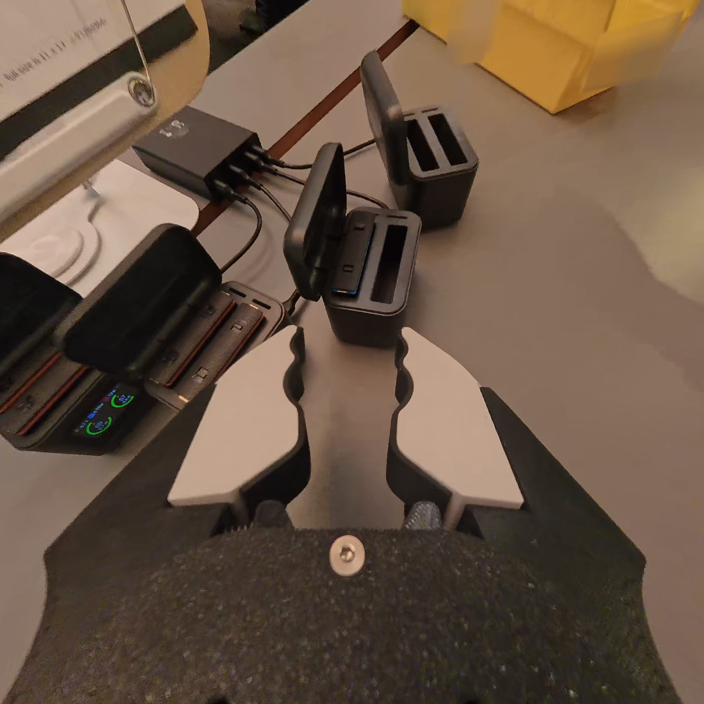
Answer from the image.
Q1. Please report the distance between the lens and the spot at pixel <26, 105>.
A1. Looks like 135 millimeters.

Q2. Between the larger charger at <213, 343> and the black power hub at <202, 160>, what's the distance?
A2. Roughly 200 millimeters in a straight line.

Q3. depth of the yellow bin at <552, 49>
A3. Depth: 254 millimeters.

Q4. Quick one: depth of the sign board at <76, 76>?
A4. 143 millimeters.

